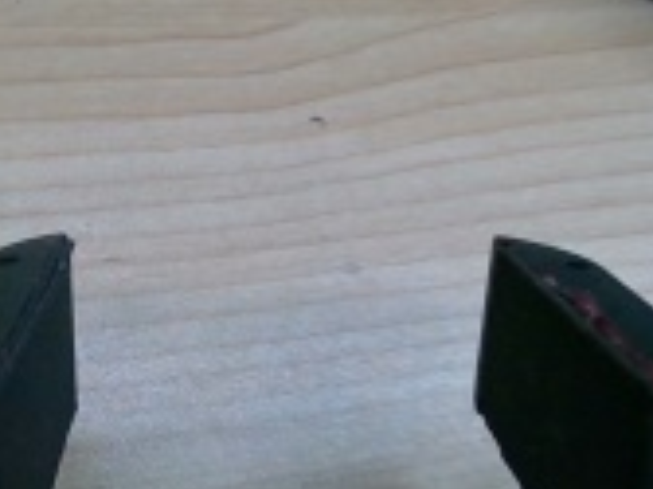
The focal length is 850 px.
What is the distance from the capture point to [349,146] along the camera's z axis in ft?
0.505

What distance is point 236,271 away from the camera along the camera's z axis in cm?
13.5

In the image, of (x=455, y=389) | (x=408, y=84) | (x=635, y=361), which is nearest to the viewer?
(x=635, y=361)

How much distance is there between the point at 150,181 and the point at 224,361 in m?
0.035

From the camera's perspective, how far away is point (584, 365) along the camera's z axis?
82mm

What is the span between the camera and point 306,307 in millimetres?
134

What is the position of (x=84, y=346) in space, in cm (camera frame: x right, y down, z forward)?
(-3.6, 1.5, 12.2)

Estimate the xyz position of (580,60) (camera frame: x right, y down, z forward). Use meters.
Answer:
(0.049, -0.036, 0.178)

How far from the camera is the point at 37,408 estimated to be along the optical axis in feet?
0.259

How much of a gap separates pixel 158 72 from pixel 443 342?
2.77 inches

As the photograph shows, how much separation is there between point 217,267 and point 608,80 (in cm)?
9.1

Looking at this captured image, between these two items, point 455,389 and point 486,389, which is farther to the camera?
point 455,389

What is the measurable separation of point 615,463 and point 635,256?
0.266ft

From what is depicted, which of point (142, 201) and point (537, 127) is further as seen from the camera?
point (537, 127)

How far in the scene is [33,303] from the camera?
80 mm

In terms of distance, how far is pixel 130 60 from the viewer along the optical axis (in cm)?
15.5

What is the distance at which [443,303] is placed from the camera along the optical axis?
13.9cm

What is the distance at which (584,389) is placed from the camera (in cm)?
8.3

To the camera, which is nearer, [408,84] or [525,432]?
[525,432]

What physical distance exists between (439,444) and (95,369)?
0.167 ft

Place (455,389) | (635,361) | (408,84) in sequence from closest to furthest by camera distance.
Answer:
(635,361) → (455,389) → (408,84)

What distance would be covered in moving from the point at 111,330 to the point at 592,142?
9.6cm

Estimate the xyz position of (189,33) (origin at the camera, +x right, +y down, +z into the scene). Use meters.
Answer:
(-0.027, -0.041, 0.162)
